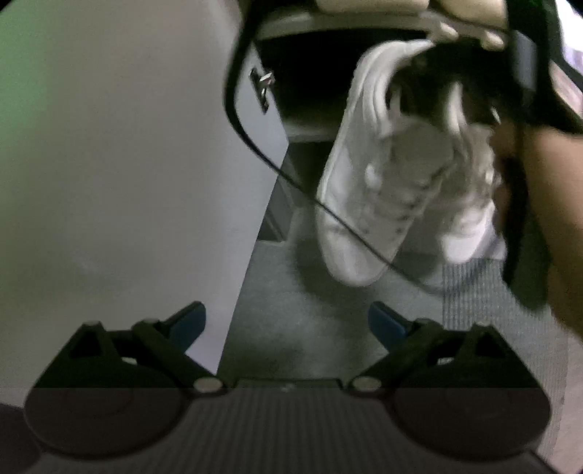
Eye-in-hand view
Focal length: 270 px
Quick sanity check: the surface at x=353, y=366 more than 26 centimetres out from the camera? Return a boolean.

True

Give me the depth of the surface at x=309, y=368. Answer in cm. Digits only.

36.8

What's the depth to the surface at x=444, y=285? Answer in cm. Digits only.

37.4

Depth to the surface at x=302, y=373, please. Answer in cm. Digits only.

36.7

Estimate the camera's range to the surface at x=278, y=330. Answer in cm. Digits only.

40.5

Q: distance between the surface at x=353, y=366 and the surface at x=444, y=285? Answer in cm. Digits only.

18.9

